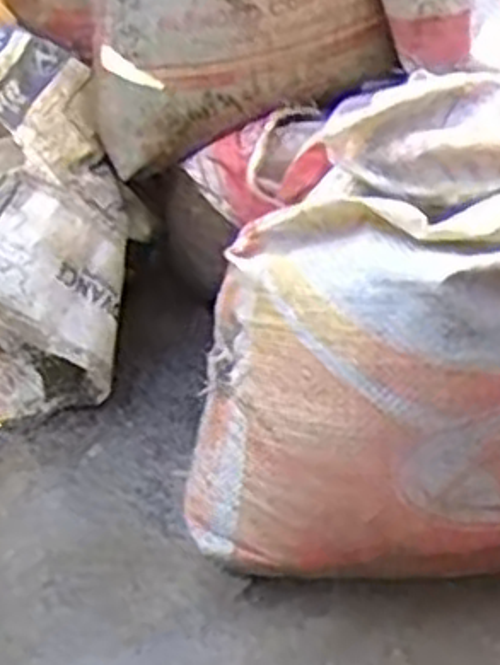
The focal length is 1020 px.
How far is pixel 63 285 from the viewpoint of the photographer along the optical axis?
0.88 metres

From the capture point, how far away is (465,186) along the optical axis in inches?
25.97

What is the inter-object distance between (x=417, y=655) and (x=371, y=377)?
0.21 meters

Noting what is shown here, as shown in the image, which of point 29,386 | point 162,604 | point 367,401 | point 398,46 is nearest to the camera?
point 367,401

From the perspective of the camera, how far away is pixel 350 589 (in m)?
0.73

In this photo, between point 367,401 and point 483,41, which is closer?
point 367,401

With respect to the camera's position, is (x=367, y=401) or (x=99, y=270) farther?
(x=99, y=270)

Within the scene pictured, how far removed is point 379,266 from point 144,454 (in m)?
0.32

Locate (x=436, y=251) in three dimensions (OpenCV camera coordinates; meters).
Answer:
(0.110, -0.048, 0.627)

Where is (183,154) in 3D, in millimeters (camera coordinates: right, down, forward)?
(-59, -156, 899)

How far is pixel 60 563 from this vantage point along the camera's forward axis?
0.77 m

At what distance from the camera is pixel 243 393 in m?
0.71

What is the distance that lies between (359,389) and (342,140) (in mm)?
162

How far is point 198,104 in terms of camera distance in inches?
33.82

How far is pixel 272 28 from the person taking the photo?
2.701 feet

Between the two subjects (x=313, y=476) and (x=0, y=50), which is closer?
(x=313, y=476)

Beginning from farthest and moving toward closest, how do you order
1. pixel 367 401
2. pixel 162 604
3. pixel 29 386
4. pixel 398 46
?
pixel 29 386 → pixel 398 46 → pixel 162 604 → pixel 367 401

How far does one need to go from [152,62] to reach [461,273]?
365mm

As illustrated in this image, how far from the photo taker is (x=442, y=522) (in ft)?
2.18

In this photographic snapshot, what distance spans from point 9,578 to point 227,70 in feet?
1.45

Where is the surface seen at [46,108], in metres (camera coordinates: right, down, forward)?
(-0.181, -0.200, 0.902)

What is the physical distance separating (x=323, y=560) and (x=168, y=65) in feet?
1.38

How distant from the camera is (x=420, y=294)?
2.038 feet
